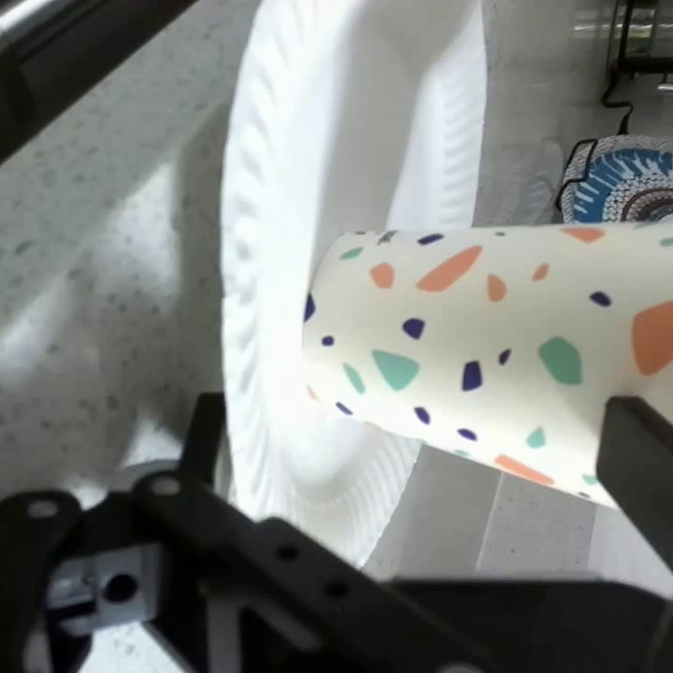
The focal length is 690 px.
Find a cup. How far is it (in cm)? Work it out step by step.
Pixel: (483, 330)
Edge pixels: (532, 227), (547, 485)
Span in pixels = sqrt((547 - 532)^2 + (485 - 227)^2) = 258 px
True span ≈ 6.9 cm
Distance = focal length * true span / span in pixels = 690 * 6.9 / 258 = 18.5 cm
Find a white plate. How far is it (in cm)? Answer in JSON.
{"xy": [358, 106], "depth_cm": 21.4}
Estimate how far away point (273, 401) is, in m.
0.190
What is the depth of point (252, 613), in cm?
9.8
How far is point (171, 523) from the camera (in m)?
0.103
